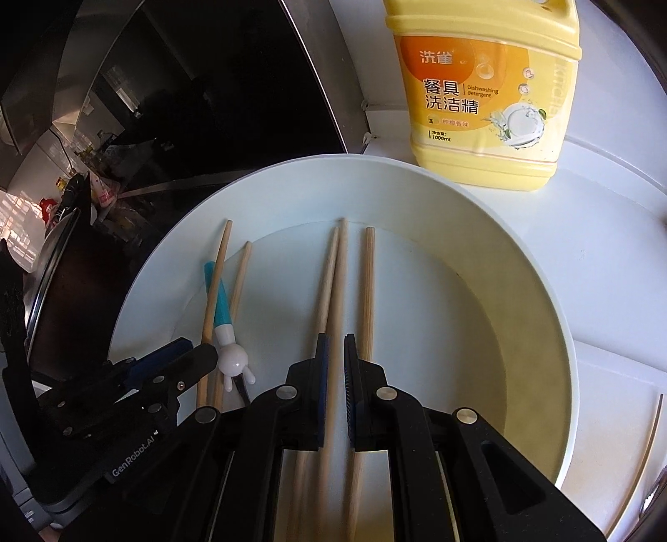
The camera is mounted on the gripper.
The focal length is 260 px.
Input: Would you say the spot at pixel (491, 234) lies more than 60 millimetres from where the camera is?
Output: yes
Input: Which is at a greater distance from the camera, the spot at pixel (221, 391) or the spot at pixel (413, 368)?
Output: the spot at pixel (221, 391)
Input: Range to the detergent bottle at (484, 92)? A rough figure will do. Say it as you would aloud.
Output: one hundred ten millimetres
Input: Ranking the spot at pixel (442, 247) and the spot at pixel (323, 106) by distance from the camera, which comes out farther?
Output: the spot at pixel (323, 106)
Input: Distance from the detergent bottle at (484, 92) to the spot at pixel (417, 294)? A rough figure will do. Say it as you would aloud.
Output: one hundred forty-five millimetres
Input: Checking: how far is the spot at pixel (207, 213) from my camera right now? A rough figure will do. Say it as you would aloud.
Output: one hundred seventy-six millimetres
